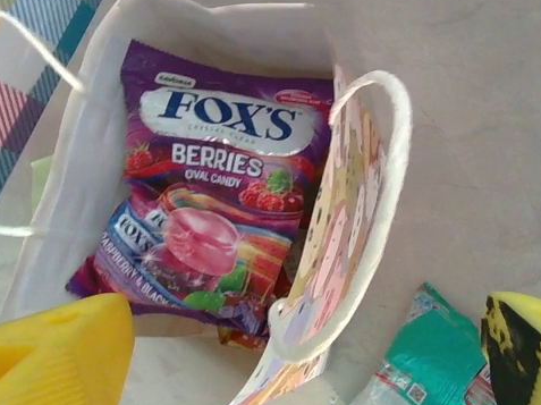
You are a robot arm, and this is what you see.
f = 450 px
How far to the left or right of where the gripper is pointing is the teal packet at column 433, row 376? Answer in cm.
It's 10.1 centimeters to the right.
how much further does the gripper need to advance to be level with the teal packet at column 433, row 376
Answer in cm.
About 15.9 centimeters.
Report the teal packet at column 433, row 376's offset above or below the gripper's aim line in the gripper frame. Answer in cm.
The TCP, moving up or down in the tool frame to center on the teal packet at column 433, row 376, needs to go 23.3 centimeters down.
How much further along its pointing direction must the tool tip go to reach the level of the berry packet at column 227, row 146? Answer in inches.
I'd say 5.8 inches.
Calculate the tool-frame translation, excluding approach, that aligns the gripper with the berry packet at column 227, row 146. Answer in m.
Move the gripper 0.040 meters to the left and 0.033 meters down.
